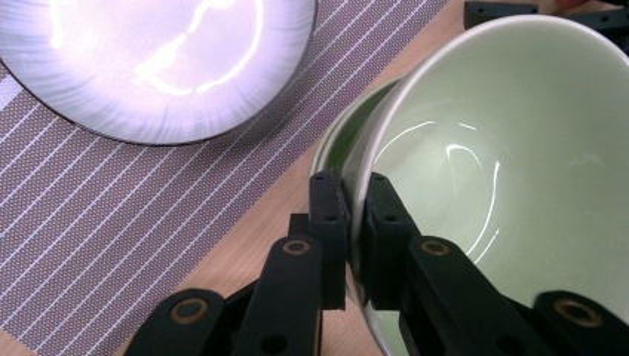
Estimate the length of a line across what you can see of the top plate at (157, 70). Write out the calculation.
True span: about 14.7 cm
Opposite edges: (12, 71), (292, 71)
Apparent span = 292 - 12 = 280 px
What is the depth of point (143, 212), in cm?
21.2
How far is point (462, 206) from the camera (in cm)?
18.0
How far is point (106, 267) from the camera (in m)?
0.21
